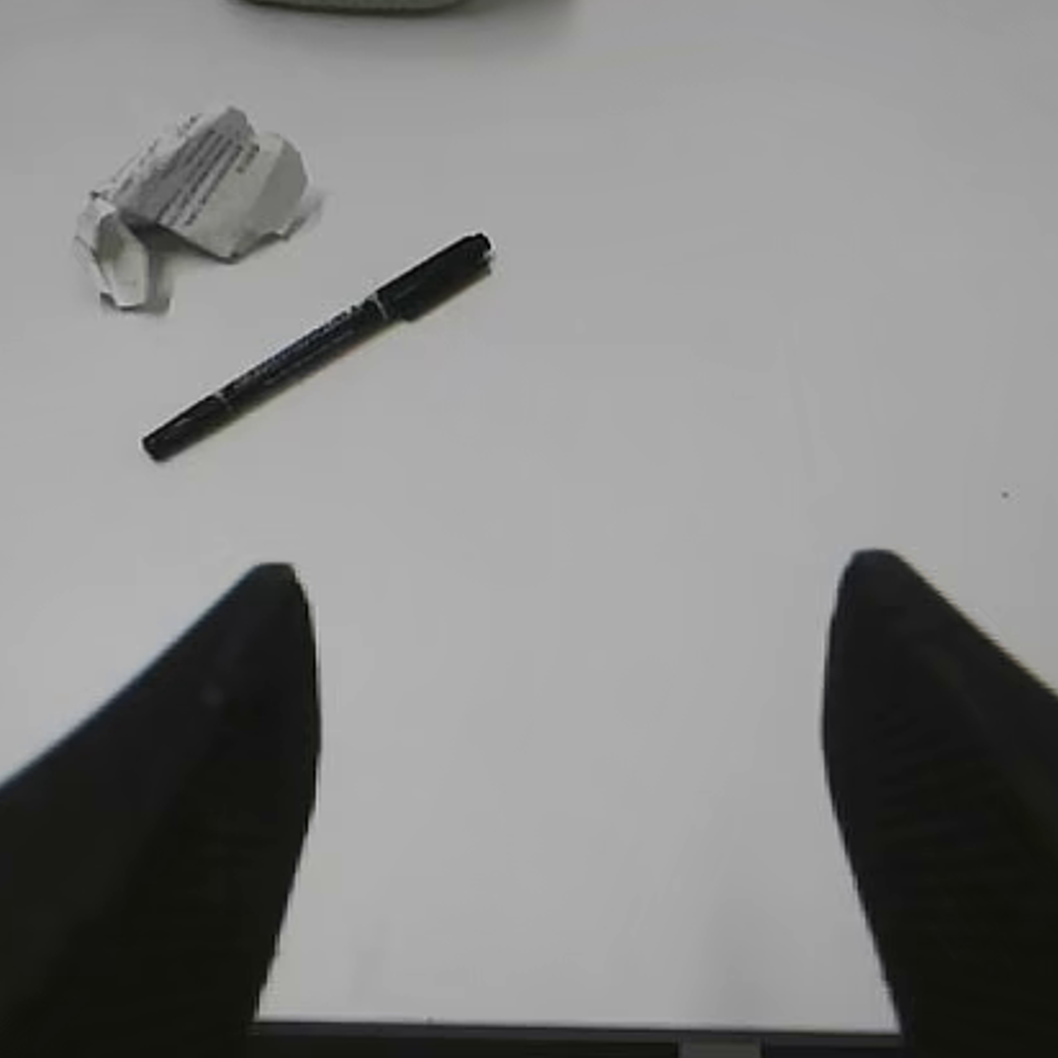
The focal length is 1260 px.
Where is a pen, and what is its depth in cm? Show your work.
Pixel: (319, 347)
Edge pixels: (152, 457), (489, 246)
Size in the image = sqrt((489 - 152)^2 + (457 - 246)^2) = 398 px
True size: about 13.5 cm
Distance = focal length * true size / size in the image = 1260 * 13.5 / 398 = 42.7 cm
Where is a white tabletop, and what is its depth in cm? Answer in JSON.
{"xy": [846, 288], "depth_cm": 45.9}
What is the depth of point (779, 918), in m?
0.324
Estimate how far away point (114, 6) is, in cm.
53.6
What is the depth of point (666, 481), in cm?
40.3
